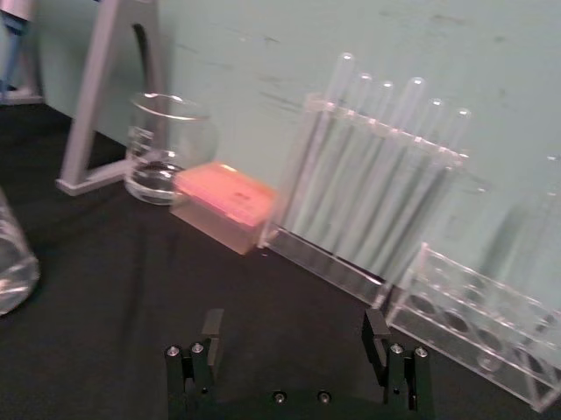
What is the depth value of point (458,72)? Answer in a sentence.

I'd say 33.0 cm.

From where this photo was taken, how far away is point (165,102)? Answer in a sentence.

I'd estimate 44.6 cm.

Depth of point (218,136) from the viewer? Answer in a sentence.

It's 47.4 cm away.

How far back from the lens is point (498,256)? Tell me briefly.

Somewhere near 36.9 cm.

Straight-line distance, point (165,102) to point (203,38)? Answer in a sentence.

It comes to 9.5 cm.

